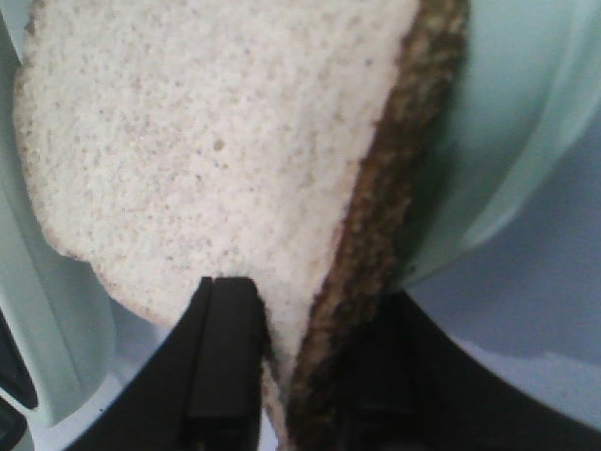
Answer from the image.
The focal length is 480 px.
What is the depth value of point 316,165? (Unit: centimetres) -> 9.1
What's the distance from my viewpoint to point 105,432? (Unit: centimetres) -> 7.0
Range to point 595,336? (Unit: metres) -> 0.109
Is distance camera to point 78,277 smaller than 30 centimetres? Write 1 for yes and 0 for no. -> 1
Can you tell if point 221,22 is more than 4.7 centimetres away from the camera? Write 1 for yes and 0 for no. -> 1
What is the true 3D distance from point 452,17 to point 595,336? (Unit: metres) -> 0.078
